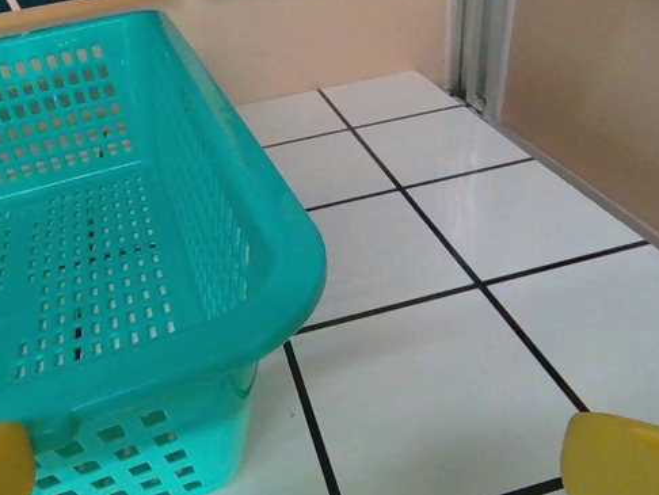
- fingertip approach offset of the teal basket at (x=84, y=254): 9 in.
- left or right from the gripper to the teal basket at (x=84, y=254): Left.
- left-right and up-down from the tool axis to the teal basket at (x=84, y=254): 5 in to the left and 3 in down.
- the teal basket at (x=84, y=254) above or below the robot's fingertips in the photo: Above.
